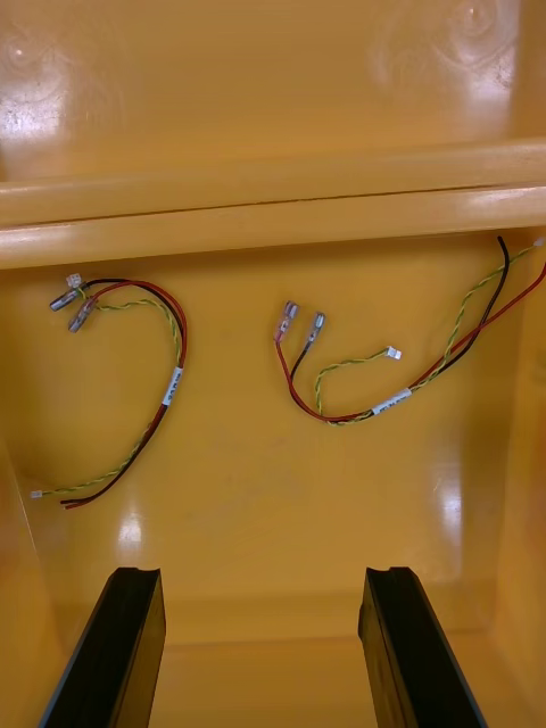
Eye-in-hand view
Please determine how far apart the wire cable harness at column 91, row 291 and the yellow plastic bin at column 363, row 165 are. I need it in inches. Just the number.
5.9
